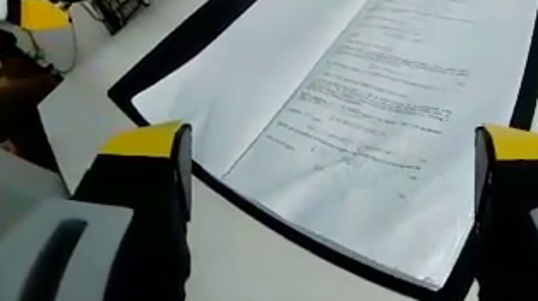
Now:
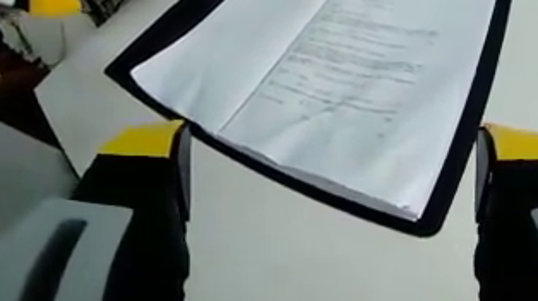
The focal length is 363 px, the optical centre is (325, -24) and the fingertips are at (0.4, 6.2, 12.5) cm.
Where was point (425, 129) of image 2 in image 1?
[452, 190]
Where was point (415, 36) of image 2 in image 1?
[443, 75]
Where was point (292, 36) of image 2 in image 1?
[306, 69]
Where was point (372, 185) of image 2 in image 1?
[392, 253]
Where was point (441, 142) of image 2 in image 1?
[468, 204]
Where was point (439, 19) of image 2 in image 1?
[470, 55]
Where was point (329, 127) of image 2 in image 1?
[345, 181]
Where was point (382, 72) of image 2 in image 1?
[406, 118]
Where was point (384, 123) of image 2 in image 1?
[407, 182]
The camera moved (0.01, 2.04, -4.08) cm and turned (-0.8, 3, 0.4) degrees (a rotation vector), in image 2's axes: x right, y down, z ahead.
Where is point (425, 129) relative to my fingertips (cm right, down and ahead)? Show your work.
Match in image 1: (452, 190)
Lens distortion: too large to triangulate
Depth by eye ≈ 23.3 cm
Right of the camera ≈ 7.0 cm
Down from the camera ≈ 10.9 cm
From the fingertips = (right, down, depth) − fingertips = (7.0, 10.9, 23.3) − (0.4, 6.2, 12.5) = (6.6, 4.7, 10.8) cm
If I closed now, would that point be between the fingertips? no
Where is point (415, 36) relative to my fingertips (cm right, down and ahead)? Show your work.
Match in image 1: (443, 75)
Lens distortion: too large to triangulate
Depth by eye ≈ 32.4 cm
Right of the camera ≈ 8.3 cm
Down from the camera ≈ 5.6 cm
From the fingertips = (right, down, depth) − fingertips = (8.3, 5.6, 32.4) − (0.4, 6.2, 12.5) = (7.9, -0.6, 19.9) cm
If I closed now, would that point be between the fingertips? no
